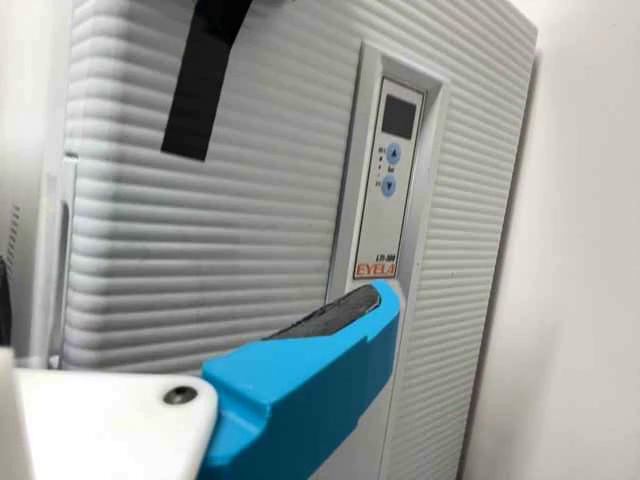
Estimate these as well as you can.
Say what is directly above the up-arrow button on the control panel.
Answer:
A dark display screen
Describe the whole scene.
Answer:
A light grey appliance with a horizontally ribbed front stands beside a pale wall. Its narrow recessed panel has a dark display and two blue arrow buttons, and a strip of black tape hangs near the top. A blue gripper finger with a dark pad and a white part with a screw are in the foreground.
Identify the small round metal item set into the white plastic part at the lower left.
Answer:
A screw
Estimate the distance between the camera and the ribbed door located at (231, 230).
Answer:
Roughly 8.4 inches.
